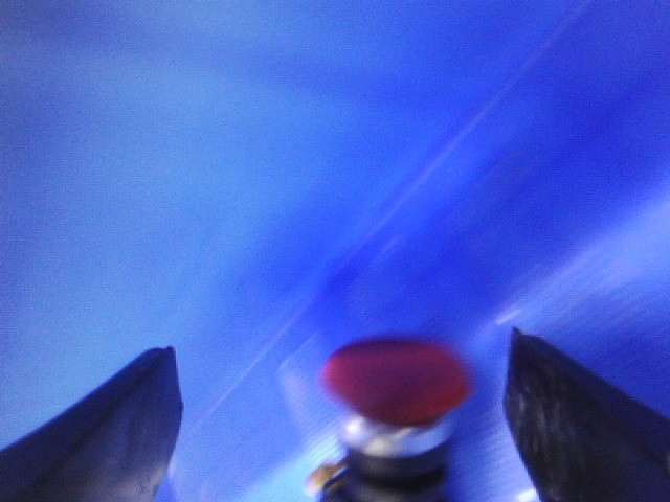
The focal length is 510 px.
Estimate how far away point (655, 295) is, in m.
0.11
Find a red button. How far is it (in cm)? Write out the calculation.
Pixel: (396, 381)
Opposite edges: (324, 381), (467, 381)
Size in pixels = 467 - 324 = 143 px
Actual size ~ 3.7 cm
Distance = focal length * actual size / size in pixels = 510 * 3.7 / 143 = 13.2 cm
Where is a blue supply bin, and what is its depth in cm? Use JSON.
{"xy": [252, 187], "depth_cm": 12.9}
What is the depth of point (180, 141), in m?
0.11
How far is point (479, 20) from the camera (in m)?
0.11
